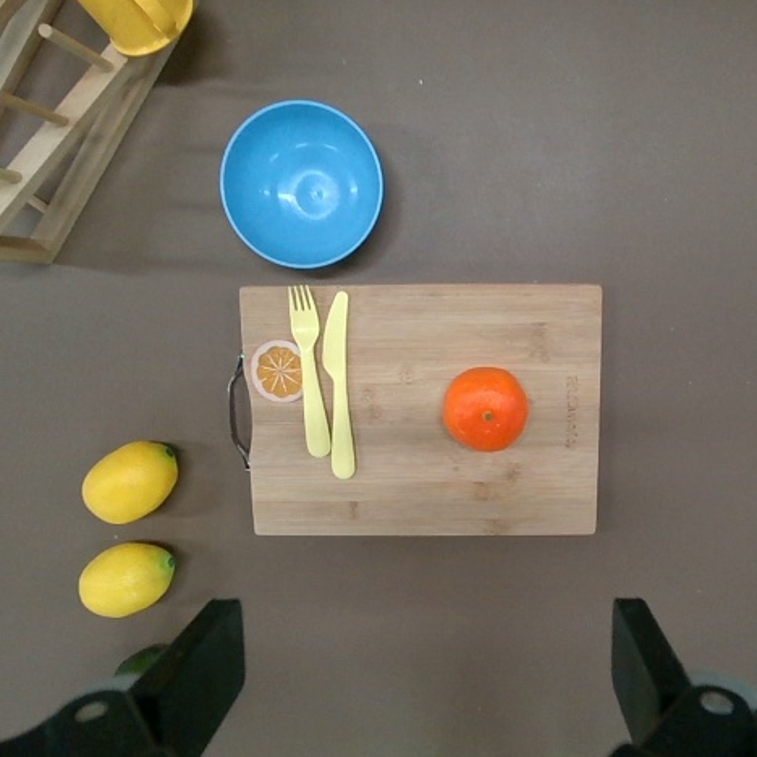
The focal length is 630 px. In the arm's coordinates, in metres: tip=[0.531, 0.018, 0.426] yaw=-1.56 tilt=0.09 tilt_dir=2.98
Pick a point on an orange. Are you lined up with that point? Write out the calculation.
Orange: at (484, 401)
Spot straight below the gripper: (465, 362)
Offset right in the image ≈ 0.017 m
Offset up in the image ≈ -0.024 m
Image right, in the arm's axes = (cos(yaw), sin(yaw)) = (cos(-1.56), sin(-1.56)) = (0.011, -1.000)
Image up, in the arm's axes = (-sin(yaw), cos(yaw)) = (1.000, 0.011)
Move = offset right × image right + offset up × image up = 0.017 × (0.011, -1.000) + (-0.024) × (1.000, 0.011) = (-0.024, -0.017) m
New position = tip + move = (0.531, 0.018) + (-0.024, -0.017) = (0.507, 0.001) m
Length of the move = √((-0.024)² + (-0.017)²) = 0.029 m
Lined up (within 0.02 m)? 0.029 ≥ 0.02, so no
